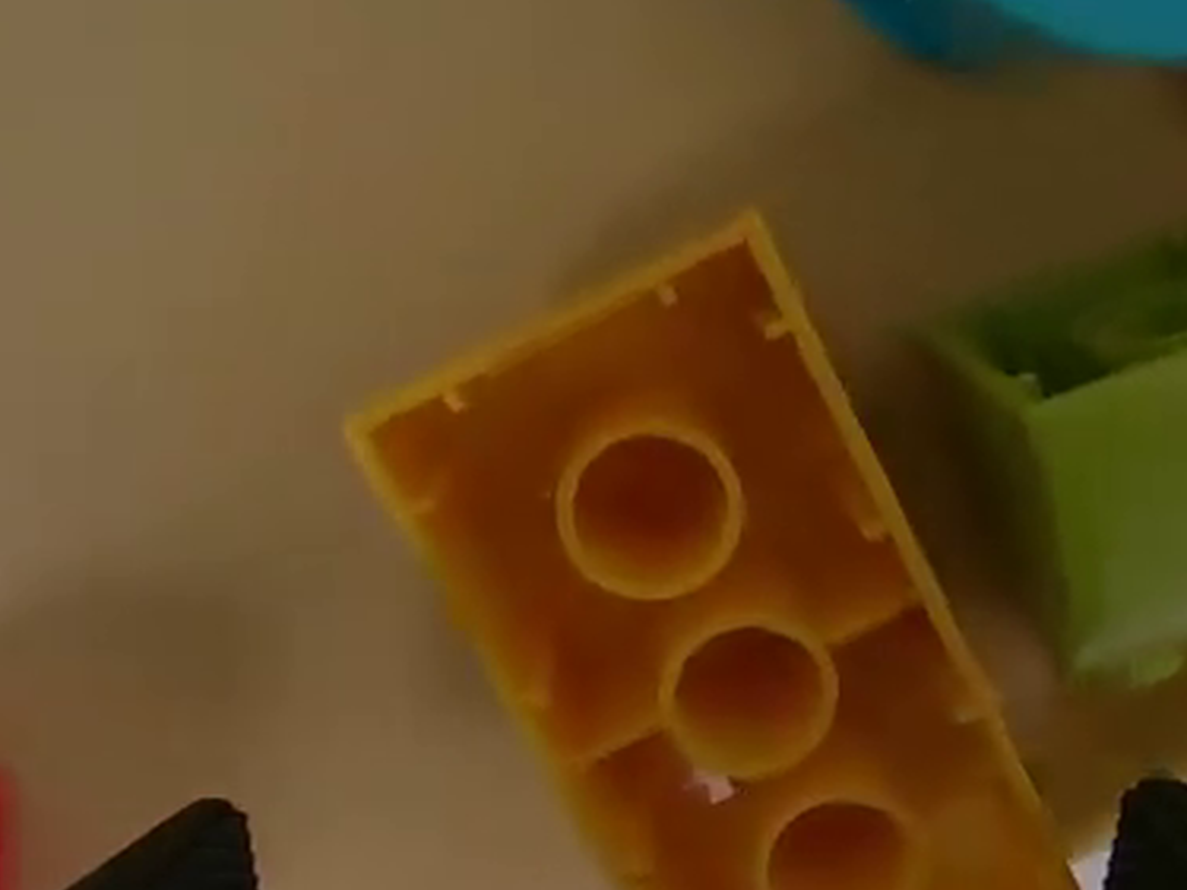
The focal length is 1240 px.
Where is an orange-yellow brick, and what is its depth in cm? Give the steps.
Position in the image: (647, 498)
Edges: (551, 768), (933, 577)
Apparent size = √((933 - 551)² + (768 - 577)²) = 427 px
Actual size ≈ 3.2 cm
Distance = focal length × actual size / apparent size = 1240 × 3.2 / 427 = 9.3 cm
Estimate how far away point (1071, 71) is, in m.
0.105
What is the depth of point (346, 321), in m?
0.107
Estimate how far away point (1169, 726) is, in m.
0.110
